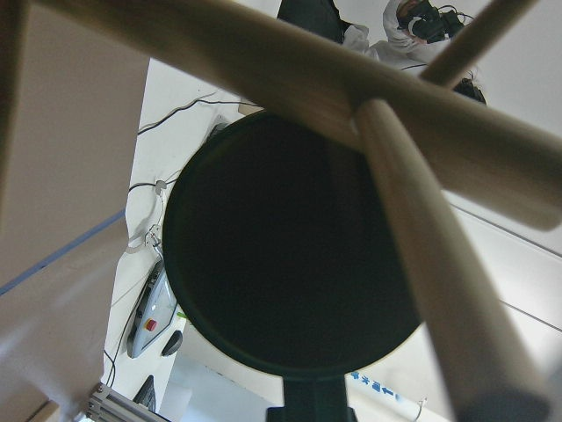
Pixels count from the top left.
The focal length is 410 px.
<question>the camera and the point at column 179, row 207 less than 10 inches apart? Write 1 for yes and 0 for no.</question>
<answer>1</answer>
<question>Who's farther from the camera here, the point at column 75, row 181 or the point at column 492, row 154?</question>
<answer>The point at column 75, row 181 is the farther one.</answer>
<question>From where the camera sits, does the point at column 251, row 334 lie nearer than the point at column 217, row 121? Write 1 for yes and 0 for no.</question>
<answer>1</answer>
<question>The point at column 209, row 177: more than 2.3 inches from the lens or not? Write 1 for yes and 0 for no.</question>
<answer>1</answer>
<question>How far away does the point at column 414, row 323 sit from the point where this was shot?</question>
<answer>Somewhere near 5.1 inches.</answer>
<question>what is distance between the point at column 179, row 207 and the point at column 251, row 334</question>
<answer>Roughly 2.0 inches.</answer>
